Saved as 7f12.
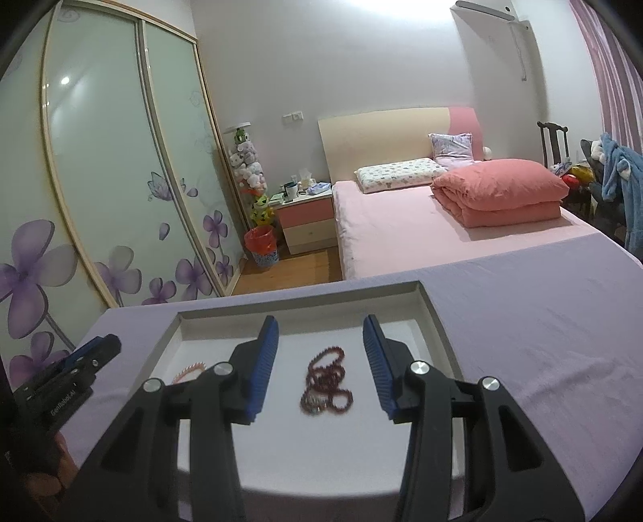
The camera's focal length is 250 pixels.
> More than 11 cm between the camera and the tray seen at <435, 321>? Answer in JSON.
{"result": true}
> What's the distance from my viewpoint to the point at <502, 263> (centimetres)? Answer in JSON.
{"result_cm": 28.4}
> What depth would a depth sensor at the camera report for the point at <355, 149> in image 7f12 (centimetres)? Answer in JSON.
{"result_cm": 185.9}
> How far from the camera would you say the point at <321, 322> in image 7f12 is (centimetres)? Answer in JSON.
{"result_cm": 27.2}
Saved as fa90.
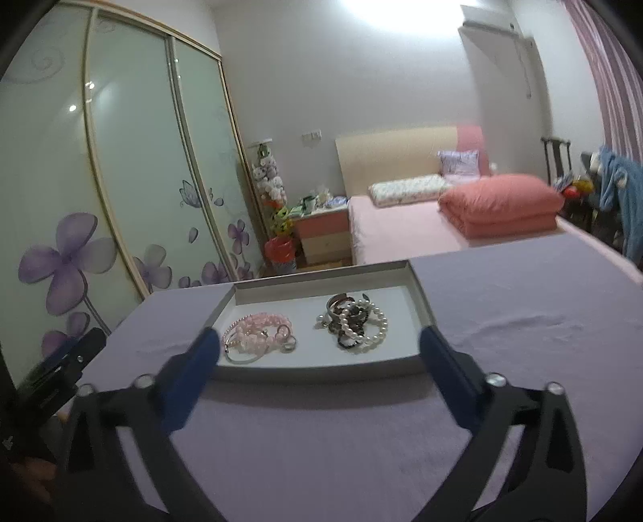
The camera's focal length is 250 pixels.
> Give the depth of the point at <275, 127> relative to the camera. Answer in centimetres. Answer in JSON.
{"result_cm": 200.7}
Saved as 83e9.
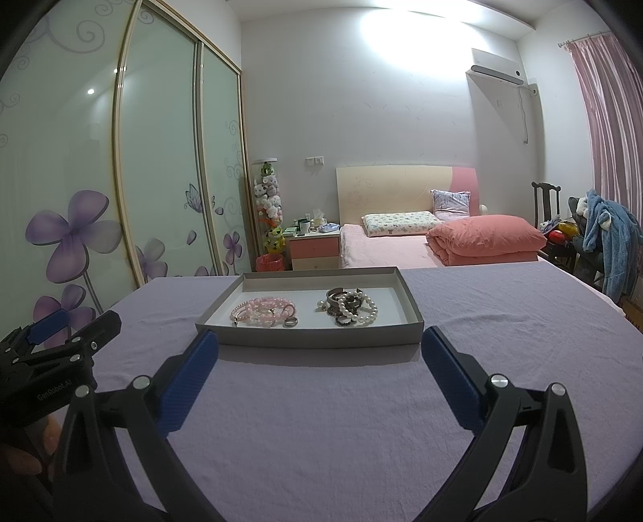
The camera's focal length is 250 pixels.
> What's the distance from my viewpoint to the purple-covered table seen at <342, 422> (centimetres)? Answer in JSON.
{"result_cm": 20.0}
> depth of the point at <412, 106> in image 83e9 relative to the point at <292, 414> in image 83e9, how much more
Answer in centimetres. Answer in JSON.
{"result_cm": 172.5}
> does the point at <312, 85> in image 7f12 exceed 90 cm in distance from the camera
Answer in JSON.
{"result": true}
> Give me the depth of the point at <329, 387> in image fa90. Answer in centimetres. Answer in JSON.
{"result_cm": 24.4}
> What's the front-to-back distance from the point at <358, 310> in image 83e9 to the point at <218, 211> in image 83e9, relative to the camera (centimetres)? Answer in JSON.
{"result_cm": 132.1}
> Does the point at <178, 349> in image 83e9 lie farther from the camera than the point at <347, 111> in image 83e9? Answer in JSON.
{"result": false}
